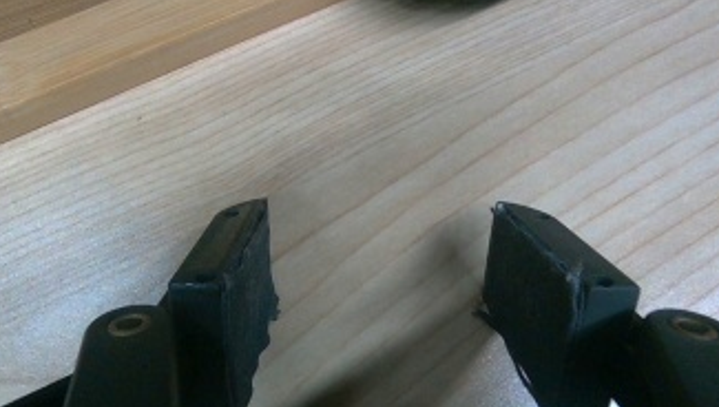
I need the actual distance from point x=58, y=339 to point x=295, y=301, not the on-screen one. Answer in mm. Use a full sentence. The distance from point x=58, y=339 to point x=295, y=301 is 52 millimeters.
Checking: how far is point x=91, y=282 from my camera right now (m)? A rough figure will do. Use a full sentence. The camera is separated from point x=91, y=282 by 0.10 meters.
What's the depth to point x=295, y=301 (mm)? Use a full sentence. Point x=295, y=301 is at a depth of 105 millimeters.
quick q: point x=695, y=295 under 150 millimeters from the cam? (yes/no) yes
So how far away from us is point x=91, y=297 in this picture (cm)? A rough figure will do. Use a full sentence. Seen from the camera, point x=91, y=297 lies at a depth of 10 centimeters.
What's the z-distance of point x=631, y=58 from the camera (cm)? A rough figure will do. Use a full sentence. The camera is separated from point x=631, y=58 by 14 centimeters.
